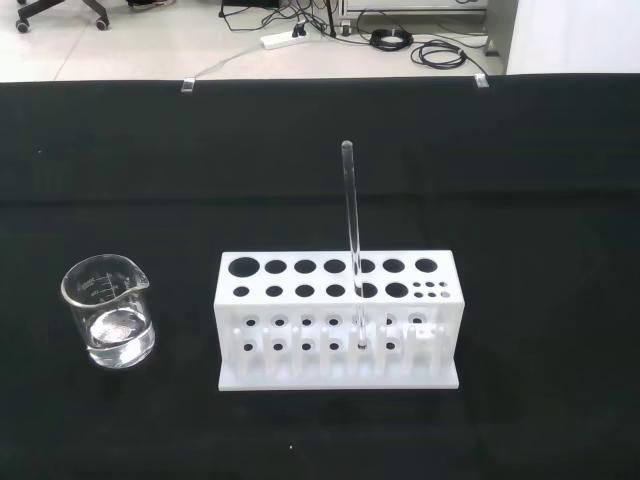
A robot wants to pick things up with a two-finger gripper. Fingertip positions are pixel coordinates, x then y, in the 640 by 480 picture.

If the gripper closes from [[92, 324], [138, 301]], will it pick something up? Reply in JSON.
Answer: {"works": false, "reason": "too_narrow"}

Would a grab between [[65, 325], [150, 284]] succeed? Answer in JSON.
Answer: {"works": true}

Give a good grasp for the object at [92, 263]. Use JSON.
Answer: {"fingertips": [[58, 315], [155, 283]]}

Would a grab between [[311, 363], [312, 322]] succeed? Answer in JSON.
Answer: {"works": false, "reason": "finger_hits_object"}

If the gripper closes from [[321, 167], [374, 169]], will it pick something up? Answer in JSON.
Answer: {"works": true}

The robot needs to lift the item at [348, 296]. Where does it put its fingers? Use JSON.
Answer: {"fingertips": [[341, 166], [342, 186]]}

